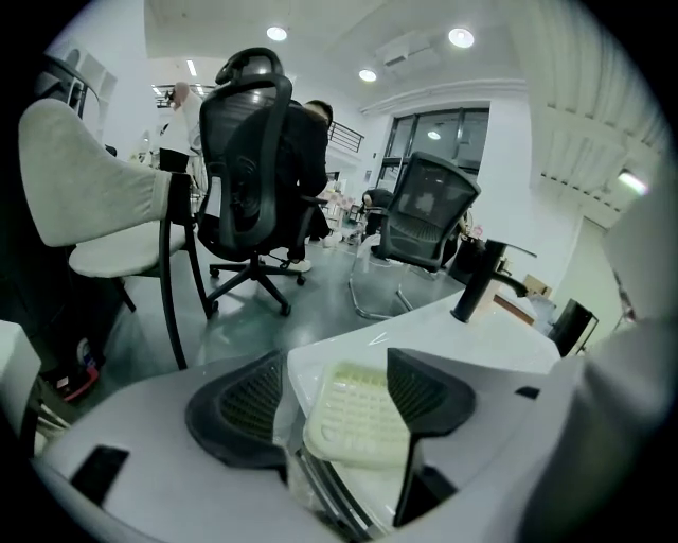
Q: In the actual world, pixel [342, 212] is how far from the chairs at [254, 159] in millimetres? It may not be in the frame, in which case answer absent.
A: It comes to 1754 millimeters.
Q: From where the camera stands, is pixel [245, 182] or pixel [314, 360] closer?
A: Pixel [314, 360] is closest.
